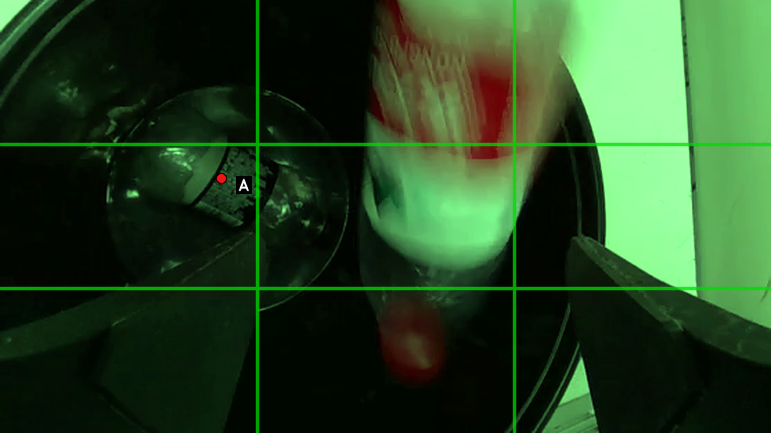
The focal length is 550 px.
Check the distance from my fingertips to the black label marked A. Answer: 0.257 metres
